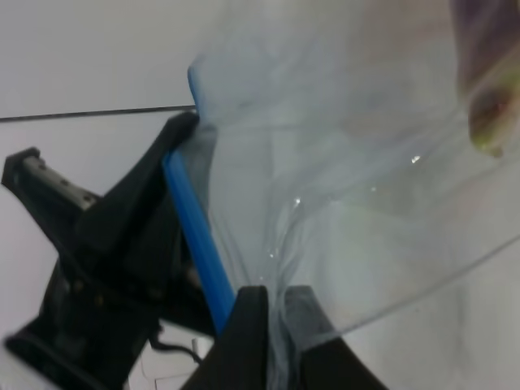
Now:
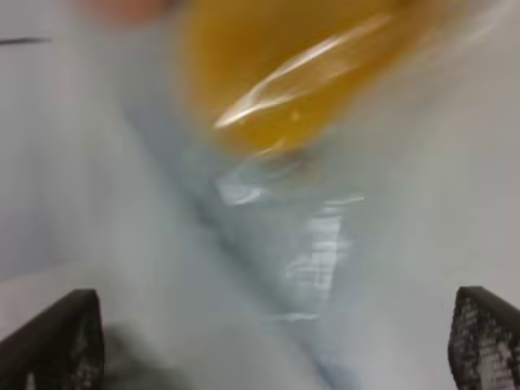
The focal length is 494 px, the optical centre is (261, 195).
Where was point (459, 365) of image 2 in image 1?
on the gripper
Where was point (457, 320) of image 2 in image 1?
on the gripper
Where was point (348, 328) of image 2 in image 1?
out of view
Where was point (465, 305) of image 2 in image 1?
on the gripper
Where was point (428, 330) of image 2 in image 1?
out of view
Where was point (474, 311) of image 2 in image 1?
on the gripper
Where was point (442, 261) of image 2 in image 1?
out of view
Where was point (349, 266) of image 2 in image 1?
out of view
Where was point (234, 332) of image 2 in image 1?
out of view
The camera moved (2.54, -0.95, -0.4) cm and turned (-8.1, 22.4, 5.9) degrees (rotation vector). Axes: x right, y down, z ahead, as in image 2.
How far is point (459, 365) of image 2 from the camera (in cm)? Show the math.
In image 1: it moves with the camera, so can't triangulate
Depth ≈ 11.8 cm
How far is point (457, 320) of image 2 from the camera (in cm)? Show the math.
In image 1: it moves with the camera, so can't triangulate
Depth ≈ 11.8 cm
